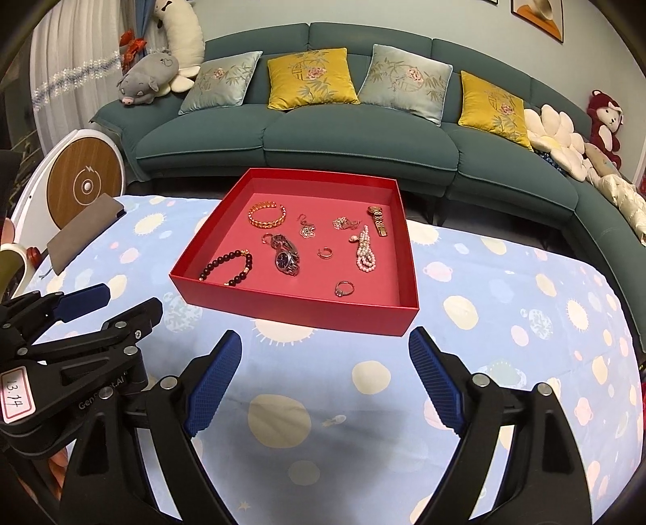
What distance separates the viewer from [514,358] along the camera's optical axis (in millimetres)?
203

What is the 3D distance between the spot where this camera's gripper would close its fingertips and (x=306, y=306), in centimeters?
8.3

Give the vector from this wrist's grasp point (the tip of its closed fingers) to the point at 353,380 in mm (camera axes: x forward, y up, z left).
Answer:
(72, -68, -26)

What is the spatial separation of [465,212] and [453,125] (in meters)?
0.434

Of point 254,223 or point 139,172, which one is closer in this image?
point 254,223

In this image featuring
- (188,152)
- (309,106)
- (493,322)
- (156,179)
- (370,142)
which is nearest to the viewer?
(493,322)

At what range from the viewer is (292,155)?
81.1 cm

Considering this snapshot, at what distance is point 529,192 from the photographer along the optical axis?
0.690m

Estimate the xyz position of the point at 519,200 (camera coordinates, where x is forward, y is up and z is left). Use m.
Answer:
(0.724, 0.239, -0.762)

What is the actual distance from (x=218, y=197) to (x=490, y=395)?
4.179 feet

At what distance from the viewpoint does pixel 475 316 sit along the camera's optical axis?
0.245 m

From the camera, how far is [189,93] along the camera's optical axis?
1.001m

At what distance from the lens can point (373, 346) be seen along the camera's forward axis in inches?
8.86

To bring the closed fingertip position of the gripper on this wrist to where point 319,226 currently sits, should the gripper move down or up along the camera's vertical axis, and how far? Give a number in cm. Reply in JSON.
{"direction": "up", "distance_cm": 8.7}

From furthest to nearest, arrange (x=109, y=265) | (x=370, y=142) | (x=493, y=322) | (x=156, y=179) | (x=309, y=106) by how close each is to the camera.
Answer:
(x=156, y=179)
(x=309, y=106)
(x=370, y=142)
(x=109, y=265)
(x=493, y=322)

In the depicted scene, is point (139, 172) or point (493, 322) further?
point (139, 172)

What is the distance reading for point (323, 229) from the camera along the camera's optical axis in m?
0.345

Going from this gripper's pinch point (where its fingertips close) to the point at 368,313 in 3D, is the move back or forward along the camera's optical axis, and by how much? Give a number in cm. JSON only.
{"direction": "forward", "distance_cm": 7.7}

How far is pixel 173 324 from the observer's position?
231mm

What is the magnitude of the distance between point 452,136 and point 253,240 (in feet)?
2.955

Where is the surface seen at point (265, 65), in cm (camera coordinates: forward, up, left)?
(100.3, 106.0, 31.0)

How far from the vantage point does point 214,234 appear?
29.9cm

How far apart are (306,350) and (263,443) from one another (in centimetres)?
9.6

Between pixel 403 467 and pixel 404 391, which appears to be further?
pixel 404 391

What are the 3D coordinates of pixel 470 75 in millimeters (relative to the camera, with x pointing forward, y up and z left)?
(871, 1003, -789)

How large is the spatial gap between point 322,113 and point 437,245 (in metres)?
0.786

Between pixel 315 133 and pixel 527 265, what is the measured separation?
740 millimetres
